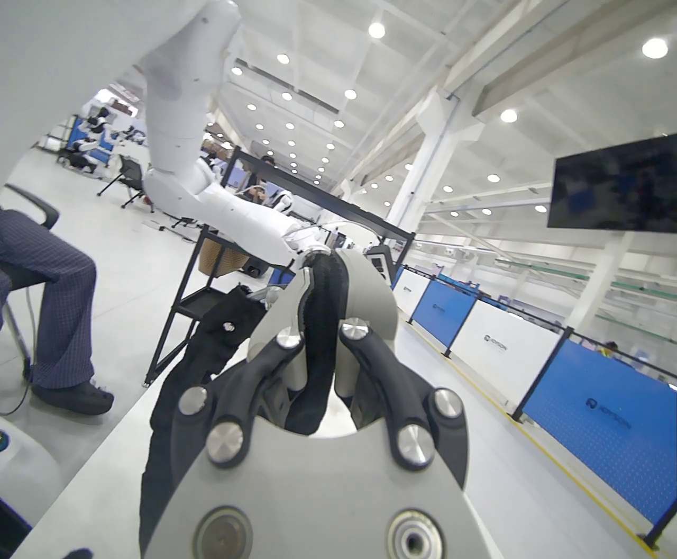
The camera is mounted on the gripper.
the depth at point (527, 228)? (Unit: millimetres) 5535 millimetres
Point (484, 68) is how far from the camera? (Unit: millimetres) 3830 millimetres
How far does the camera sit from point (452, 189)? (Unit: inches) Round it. 249 inches
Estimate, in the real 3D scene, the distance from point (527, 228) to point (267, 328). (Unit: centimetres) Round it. 711 centimetres
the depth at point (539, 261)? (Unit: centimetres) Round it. 528 centimetres
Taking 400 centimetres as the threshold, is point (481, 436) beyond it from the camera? no
